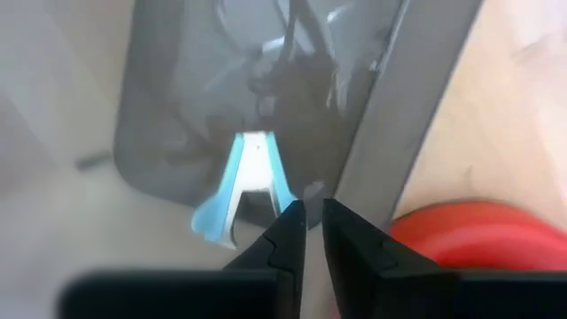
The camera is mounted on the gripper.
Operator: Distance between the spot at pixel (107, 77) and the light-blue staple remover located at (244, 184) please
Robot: approx. 4 in
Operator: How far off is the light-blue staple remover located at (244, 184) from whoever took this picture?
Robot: approx. 5 in
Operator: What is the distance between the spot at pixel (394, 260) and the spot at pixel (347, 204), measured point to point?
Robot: approx. 4 in
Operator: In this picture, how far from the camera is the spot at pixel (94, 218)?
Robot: approx. 6 in
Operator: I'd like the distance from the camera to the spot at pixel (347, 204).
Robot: approx. 6 in
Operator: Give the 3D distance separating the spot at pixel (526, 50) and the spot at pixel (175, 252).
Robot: approx. 8 in
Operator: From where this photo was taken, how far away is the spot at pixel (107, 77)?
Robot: approx. 6 in
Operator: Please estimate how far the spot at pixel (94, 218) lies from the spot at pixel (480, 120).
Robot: approx. 8 in
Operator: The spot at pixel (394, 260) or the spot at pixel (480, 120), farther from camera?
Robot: the spot at pixel (480, 120)
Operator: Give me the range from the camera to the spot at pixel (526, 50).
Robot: approx. 5 in
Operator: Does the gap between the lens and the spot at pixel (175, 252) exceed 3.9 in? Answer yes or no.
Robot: yes
